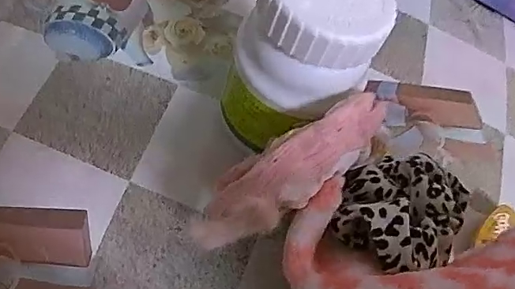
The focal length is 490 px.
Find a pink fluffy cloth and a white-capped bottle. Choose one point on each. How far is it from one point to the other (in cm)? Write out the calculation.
Pink fluffy cloth: at (297, 154), depth: about 17.2 cm
White-capped bottle: at (313, 43), depth: about 15.7 cm
Difference in the image plane: about 3.7 cm
Depth difference = 17.2 - 15.7 = 1.5 cm
Total distance = sqrt(difference in the image plane^2 + depth difference^2) = sqrt(3.7^2 + 1.5^2) = 4.0 cm
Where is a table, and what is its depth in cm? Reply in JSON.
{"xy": [76, 122], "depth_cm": 24.2}
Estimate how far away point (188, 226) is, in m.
0.227
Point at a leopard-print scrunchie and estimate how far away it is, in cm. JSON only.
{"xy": [400, 209], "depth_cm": 17.4}
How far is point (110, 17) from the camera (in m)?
0.270
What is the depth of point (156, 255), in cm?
22.0
